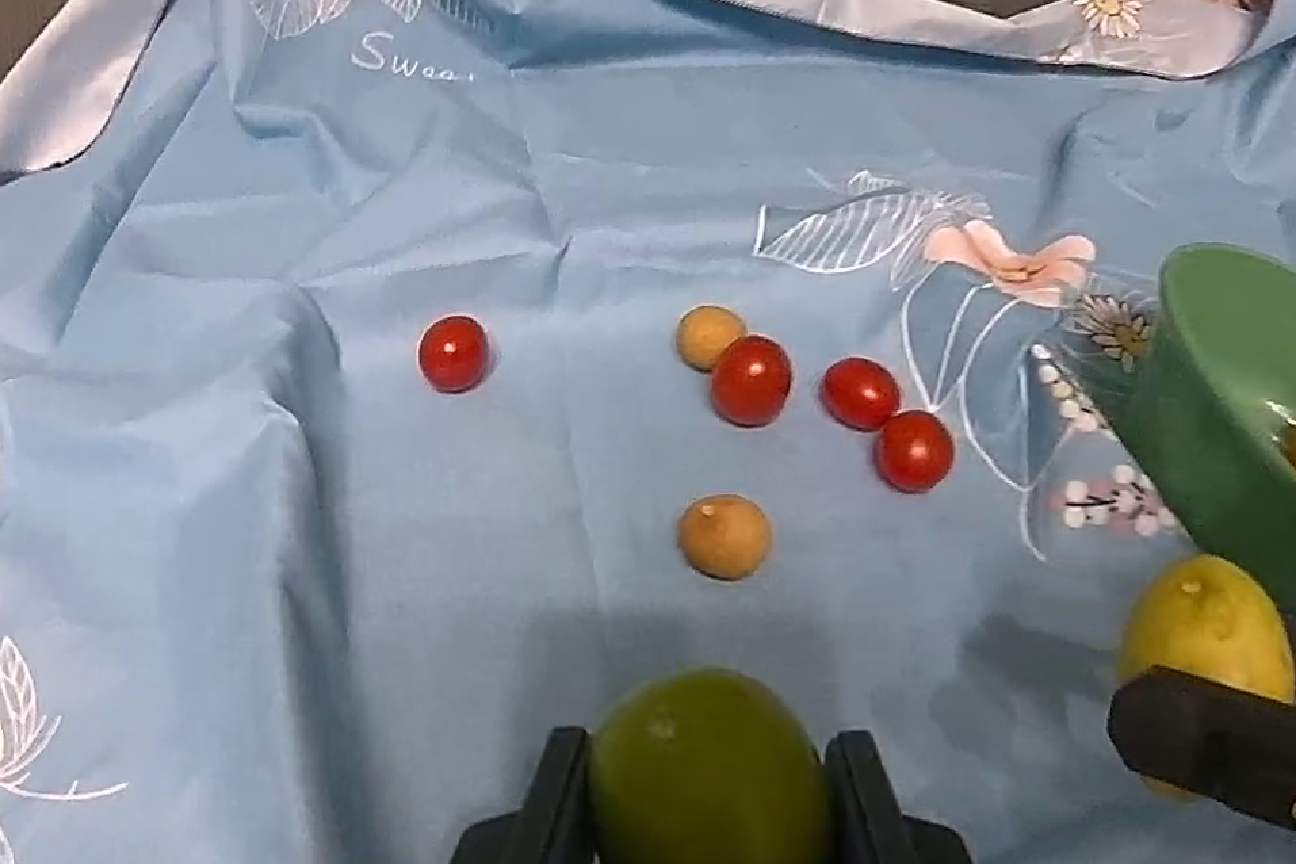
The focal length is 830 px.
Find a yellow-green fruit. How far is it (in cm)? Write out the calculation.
Location: (707, 782)
Opposite edges: (597, 852), (831, 820)
Size in the image = sqrt((831 - 597)**2 + (852 - 820)**2) = 236 px
Real size ~ 3.0 cm
Distance = focal length * real size / size in the image = 830 * 3.0 / 236 = 10.6 cm
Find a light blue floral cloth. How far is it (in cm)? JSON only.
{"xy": [136, 610], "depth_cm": 21.8}
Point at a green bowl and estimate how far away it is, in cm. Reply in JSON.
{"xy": [1257, 347], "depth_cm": 33.9}
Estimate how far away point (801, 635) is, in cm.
25.3
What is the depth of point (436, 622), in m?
0.238
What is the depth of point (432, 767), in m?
0.210
